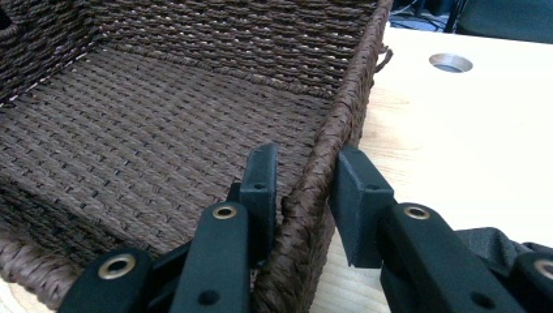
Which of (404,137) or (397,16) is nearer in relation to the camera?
(404,137)

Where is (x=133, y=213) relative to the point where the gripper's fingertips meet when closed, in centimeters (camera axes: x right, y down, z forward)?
(-11.9, 3.8, 10.6)

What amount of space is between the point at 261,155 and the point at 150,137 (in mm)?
215

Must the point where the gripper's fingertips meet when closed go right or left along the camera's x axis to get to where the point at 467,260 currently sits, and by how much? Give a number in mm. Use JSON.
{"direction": "right", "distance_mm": 28}

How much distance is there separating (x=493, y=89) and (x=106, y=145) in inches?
16.12

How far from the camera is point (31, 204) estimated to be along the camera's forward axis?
0.229m

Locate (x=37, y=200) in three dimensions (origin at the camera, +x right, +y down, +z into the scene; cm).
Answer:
(-19.6, 3.6, 23.1)

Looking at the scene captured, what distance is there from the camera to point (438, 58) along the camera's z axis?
368mm

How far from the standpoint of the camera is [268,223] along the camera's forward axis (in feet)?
0.245

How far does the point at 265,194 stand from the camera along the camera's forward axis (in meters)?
0.073

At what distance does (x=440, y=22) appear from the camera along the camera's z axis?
1.773 metres

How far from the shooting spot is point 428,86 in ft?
1.048

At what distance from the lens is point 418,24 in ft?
5.855

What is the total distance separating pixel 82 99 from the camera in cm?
31.6

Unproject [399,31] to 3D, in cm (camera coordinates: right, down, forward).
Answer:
(18.4, -18.4, 41.8)

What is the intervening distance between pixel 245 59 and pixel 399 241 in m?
0.291

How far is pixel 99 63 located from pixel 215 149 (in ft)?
0.759

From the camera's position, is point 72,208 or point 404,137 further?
point 404,137

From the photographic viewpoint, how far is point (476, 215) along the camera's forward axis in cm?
20.6

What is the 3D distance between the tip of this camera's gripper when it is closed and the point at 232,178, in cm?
13.3

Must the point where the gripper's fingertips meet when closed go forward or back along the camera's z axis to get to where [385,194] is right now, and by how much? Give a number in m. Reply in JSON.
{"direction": "back", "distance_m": 0.039}

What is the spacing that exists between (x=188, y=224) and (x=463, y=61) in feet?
1.233

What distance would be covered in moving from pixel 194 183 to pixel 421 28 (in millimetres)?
1969

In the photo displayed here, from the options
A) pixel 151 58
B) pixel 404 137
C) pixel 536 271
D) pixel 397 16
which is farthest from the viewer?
pixel 397 16

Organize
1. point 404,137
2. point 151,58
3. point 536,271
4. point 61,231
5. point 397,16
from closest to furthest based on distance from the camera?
point 536,271 < point 61,231 < point 404,137 < point 151,58 < point 397,16

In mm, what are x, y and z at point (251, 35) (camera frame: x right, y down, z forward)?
(-26, -125, 293)

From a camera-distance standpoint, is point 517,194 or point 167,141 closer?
point 517,194
